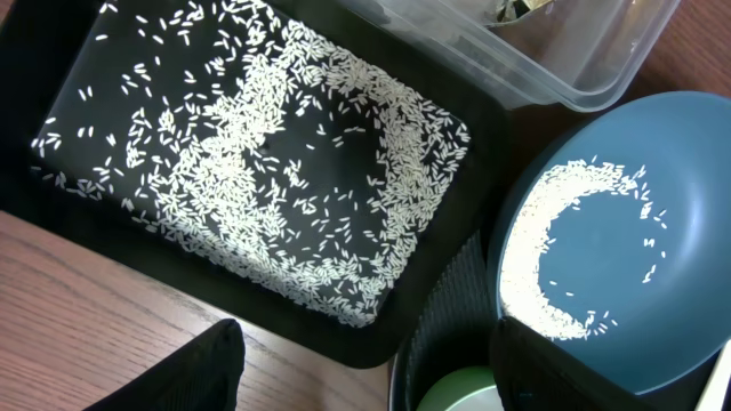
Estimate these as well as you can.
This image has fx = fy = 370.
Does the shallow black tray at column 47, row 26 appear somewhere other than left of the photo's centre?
no
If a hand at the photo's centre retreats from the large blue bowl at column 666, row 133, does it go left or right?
left
